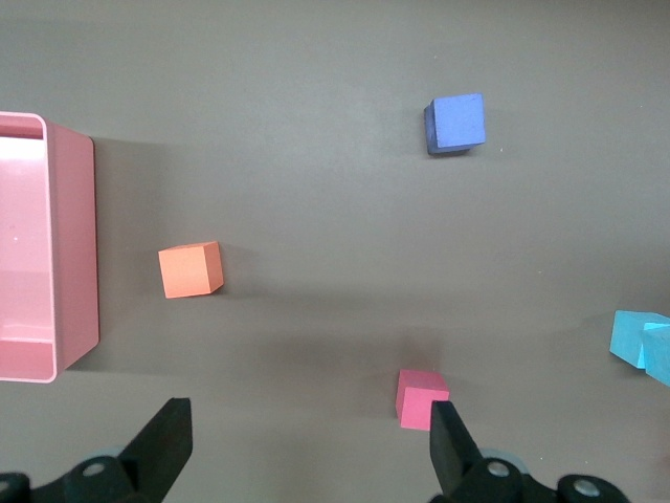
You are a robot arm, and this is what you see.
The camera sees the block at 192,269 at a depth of 20.4 inches.
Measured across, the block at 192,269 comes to 3.1 inches.
